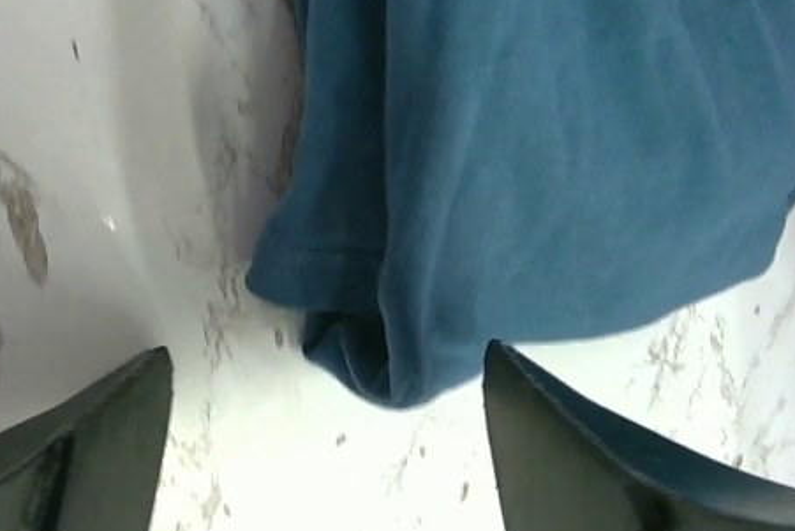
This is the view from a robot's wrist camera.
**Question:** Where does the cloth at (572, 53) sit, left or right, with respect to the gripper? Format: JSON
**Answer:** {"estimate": "right"}

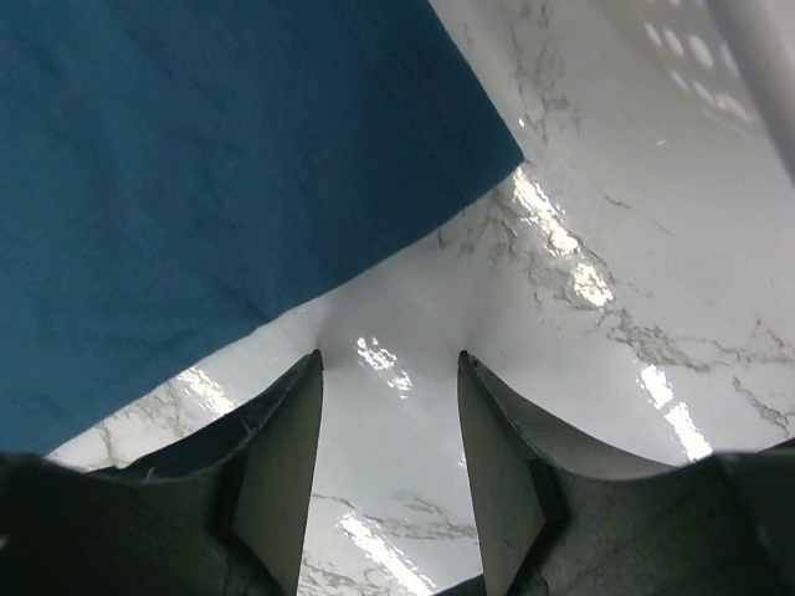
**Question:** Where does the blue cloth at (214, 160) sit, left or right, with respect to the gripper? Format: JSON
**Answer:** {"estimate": "left"}

